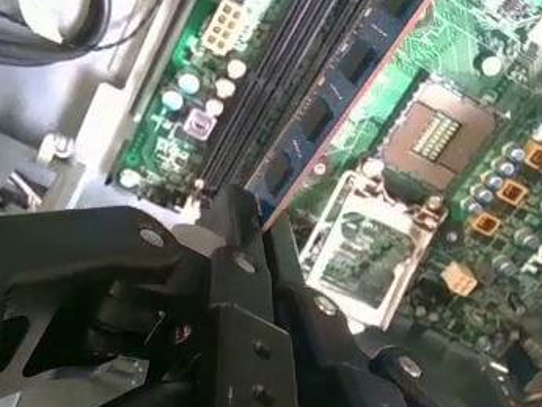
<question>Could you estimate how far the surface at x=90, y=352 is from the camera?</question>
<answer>0.101 m</answer>
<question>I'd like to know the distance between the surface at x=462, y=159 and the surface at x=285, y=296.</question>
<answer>0.184 m</answer>
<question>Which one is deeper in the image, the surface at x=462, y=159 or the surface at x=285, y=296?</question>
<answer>the surface at x=462, y=159</answer>
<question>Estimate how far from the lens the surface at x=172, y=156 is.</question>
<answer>0.273 m</answer>
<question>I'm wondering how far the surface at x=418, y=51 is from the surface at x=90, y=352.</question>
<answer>0.204 m</answer>
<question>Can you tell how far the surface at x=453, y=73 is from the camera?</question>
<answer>0.267 m</answer>
